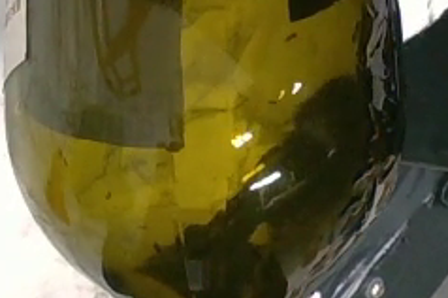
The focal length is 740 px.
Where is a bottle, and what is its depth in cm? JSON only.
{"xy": [206, 127], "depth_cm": 10.9}
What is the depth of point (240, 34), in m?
0.108
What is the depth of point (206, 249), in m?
0.116
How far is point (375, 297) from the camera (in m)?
0.402
